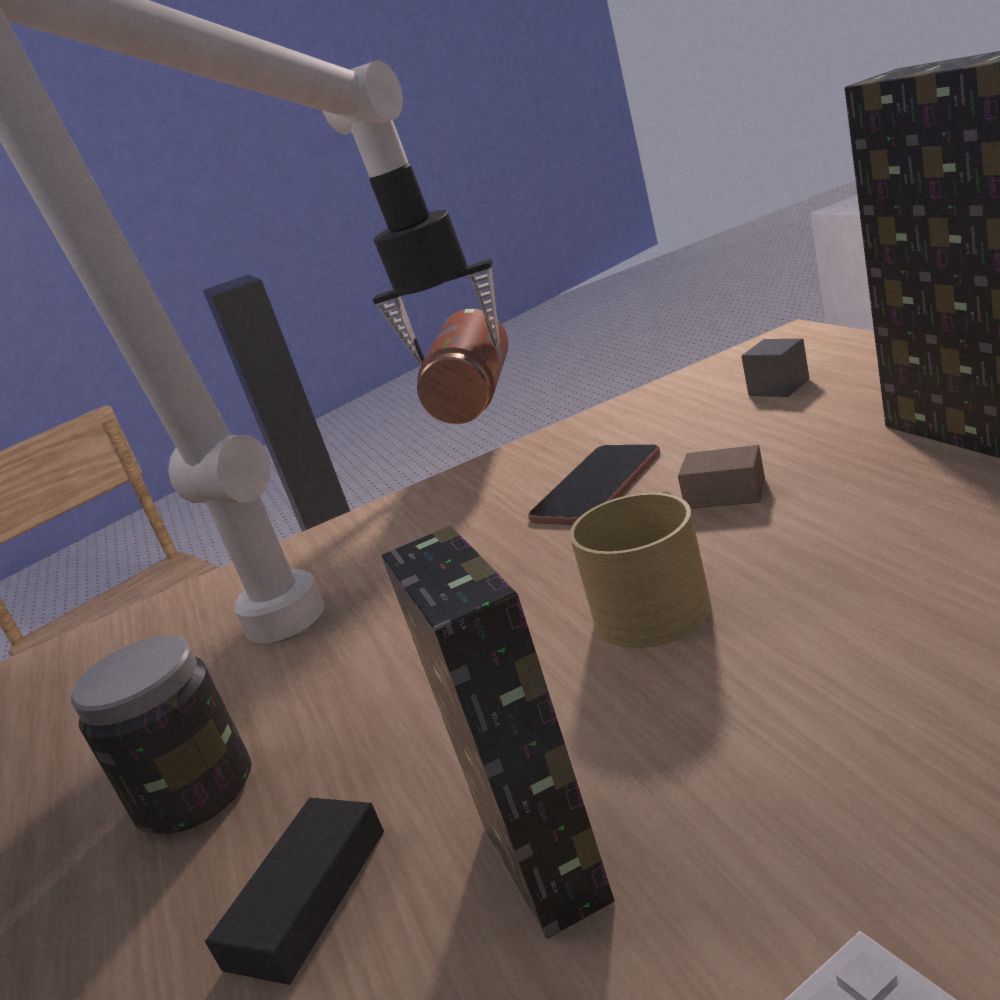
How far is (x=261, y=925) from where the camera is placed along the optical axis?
47.4 centimetres

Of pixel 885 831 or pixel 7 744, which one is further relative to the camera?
pixel 7 744

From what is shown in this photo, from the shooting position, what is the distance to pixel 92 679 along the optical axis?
1.940 ft

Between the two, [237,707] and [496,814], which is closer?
[496,814]

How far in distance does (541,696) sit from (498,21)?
5.47m

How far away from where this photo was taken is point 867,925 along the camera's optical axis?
408mm

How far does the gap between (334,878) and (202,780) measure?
0.437ft

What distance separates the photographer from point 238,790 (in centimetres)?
61.0

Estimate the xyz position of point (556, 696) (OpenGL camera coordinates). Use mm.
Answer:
(37, -129, -616)

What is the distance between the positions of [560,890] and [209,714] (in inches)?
10.44

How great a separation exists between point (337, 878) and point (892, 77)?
0.66m

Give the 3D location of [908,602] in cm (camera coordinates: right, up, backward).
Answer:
(26.2, -6.6, -60.2)

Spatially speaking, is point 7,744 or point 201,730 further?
point 7,744

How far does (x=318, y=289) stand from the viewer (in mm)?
4646

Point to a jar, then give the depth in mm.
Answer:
(461,368), 960 mm

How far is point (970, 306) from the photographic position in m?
0.70

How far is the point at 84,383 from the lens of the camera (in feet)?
13.05

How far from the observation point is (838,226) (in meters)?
2.86

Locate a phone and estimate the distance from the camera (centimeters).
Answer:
(594, 482), 88.4 centimeters
